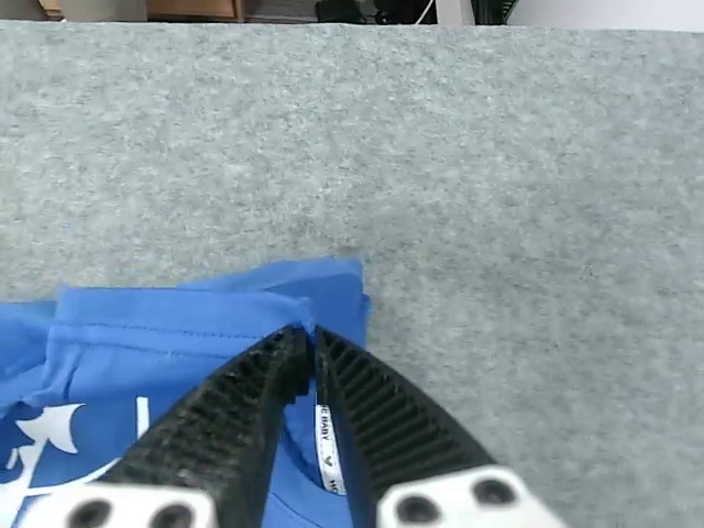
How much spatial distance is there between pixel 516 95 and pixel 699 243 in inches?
5.43

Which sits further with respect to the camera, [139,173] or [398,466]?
[139,173]

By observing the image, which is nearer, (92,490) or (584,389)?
(92,490)

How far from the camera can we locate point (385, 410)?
0.325 ft

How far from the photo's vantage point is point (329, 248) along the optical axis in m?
0.29

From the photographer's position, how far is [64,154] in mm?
305

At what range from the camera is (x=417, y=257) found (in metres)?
0.29

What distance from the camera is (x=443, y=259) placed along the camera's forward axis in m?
0.29

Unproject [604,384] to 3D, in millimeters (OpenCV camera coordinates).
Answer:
(140, 69, 272)

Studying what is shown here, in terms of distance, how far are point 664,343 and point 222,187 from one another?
0.875ft

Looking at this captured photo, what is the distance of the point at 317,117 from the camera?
31.0cm

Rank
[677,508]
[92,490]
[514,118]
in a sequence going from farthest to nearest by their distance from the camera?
[514,118]
[677,508]
[92,490]

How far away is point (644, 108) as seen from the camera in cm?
31.3

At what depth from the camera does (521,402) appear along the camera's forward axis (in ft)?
0.89

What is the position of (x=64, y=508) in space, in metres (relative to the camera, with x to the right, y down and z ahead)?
(-0.041, 0.037, 0.073)

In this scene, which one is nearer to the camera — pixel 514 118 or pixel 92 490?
pixel 92 490

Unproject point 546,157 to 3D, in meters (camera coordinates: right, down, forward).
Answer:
(0.122, -0.060, 0.305)

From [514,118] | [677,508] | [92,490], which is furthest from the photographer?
[514,118]

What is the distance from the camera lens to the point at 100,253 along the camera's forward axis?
0.29 meters

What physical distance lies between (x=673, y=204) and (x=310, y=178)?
0.22m

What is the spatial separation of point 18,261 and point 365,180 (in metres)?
0.21

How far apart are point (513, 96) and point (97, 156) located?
259 mm

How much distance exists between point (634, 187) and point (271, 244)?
0.22m
